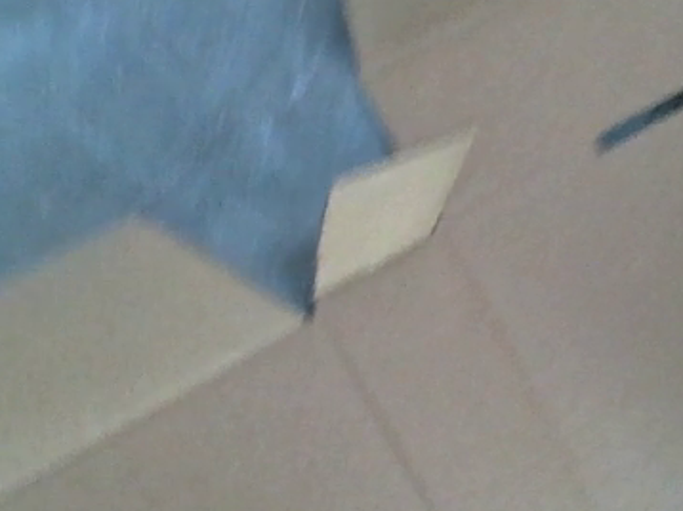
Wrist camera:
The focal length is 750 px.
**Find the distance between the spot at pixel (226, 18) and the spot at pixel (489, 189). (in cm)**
~7.8 cm

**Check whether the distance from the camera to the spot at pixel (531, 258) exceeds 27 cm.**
No

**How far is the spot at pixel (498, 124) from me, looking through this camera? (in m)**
~0.201 m

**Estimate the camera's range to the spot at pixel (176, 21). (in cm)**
~18.3 cm

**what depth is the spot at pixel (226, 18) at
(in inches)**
~7.3 in

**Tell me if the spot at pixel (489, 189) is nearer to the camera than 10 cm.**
No

